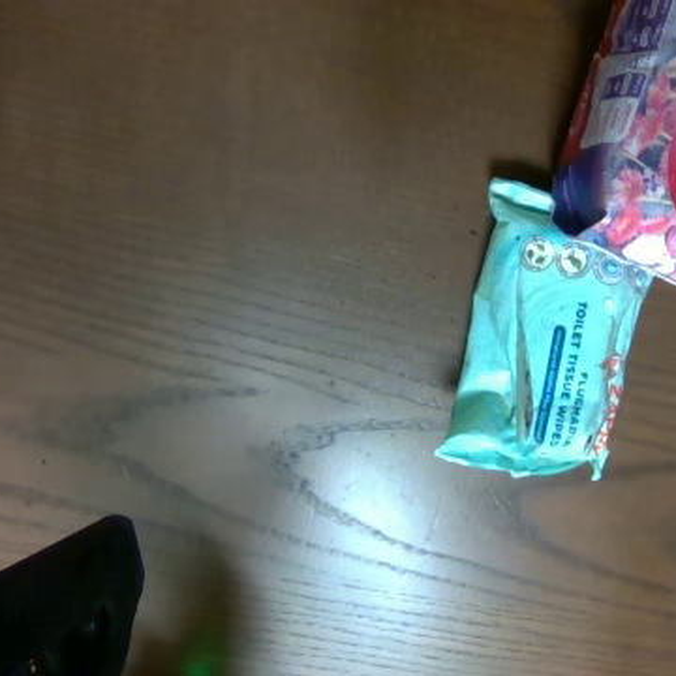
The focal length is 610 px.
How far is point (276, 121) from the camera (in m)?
0.25
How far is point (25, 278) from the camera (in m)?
0.26
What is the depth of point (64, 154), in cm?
25.2
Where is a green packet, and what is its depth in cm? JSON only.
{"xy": [560, 293], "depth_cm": 24.7}
